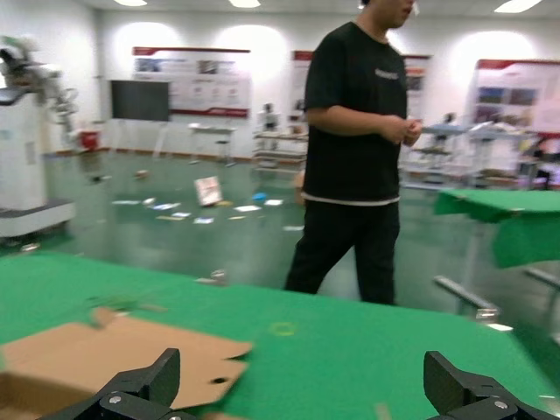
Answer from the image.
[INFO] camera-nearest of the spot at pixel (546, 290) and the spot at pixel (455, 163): the spot at pixel (546, 290)
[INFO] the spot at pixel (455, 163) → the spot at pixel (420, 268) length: 3.83 m
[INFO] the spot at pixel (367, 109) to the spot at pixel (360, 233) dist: 0.48 m
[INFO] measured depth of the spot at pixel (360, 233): 1.38 m
